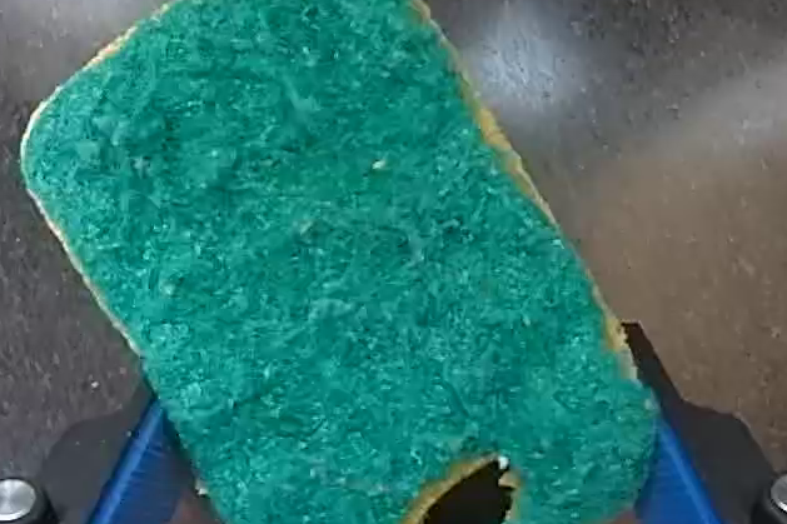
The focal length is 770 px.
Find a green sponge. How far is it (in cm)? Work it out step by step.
Position in the image: (362, 318)
Edges: (164, 402), (533, 191)
Apparent span = √((533 − 164)² + (402 − 191)²) = 425 px
Actual span ≈ 5.8 cm
Depth = focal length × actual span / apparent span = 770 × 5.8 / 425 = 10.5 cm
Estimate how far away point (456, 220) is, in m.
0.100
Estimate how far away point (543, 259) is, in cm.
10.0
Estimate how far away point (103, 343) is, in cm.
14.8
